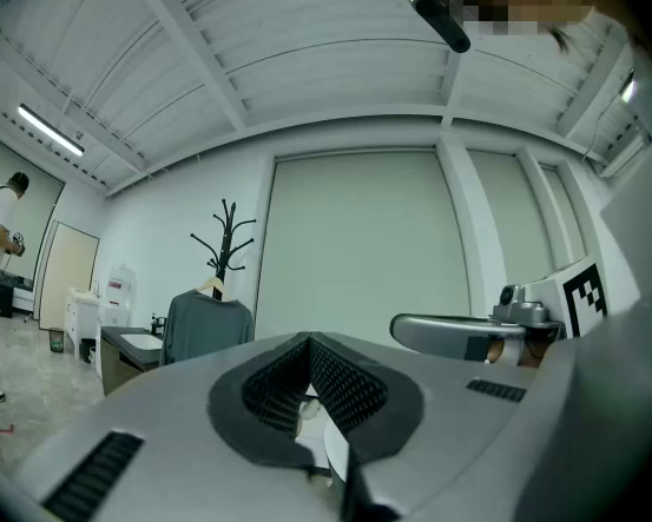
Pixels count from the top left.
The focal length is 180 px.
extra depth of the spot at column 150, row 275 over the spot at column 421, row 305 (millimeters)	252
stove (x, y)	Stove not visible
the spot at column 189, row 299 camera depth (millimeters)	771
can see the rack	Yes
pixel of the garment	column 208, row 329
